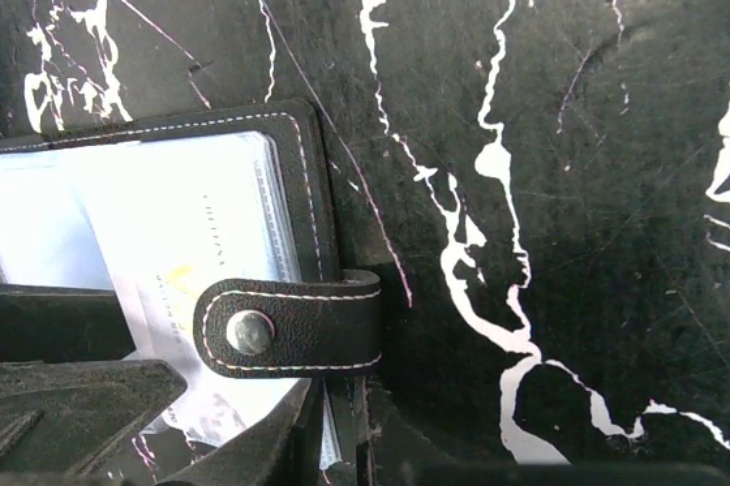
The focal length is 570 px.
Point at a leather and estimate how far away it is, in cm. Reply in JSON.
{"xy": [323, 313], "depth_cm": 11.8}
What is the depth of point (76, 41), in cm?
15.5
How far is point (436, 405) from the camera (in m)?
0.14
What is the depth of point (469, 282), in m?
0.12
